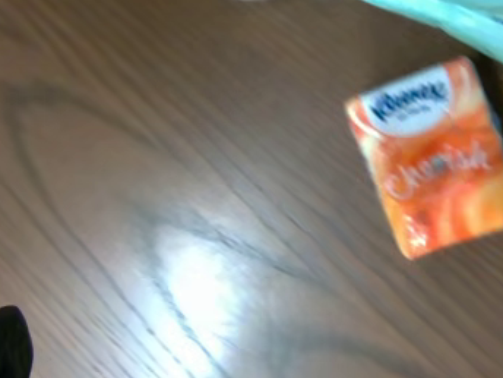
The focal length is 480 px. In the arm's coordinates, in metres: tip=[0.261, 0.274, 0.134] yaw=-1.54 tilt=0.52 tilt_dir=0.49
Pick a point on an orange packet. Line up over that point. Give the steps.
Orange packet: at (423, 125)
Spot straight below the gripper: (330, 247)
Offset right in the picture ≈ 0.041 m
Offset up in the picture ≈ 0.055 m
Picture right, in the arm's axes = (cos(yaw), sin(yaw)) = (cos(-1.54), sin(-1.54)) = (0.031, -1.000)
Picture up, in the arm's axes = (-sin(yaw), cos(yaw)) = (1.000, 0.031)
Move = offset right × picture right + offset up × picture up = 0.041 × (0.031, -1.000) + 0.055 × (1.000, 0.031) = (0.056, -0.039) m
New position = tip + move = (0.261, 0.274) + (0.056, -0.039) = (0.317, 0.235) m
Length of the move = √(0.056² + (-0.039)²) = 0.068 m
Lined up before the move (within 0.02 m)? 0.068 ≥ 0.02, so no
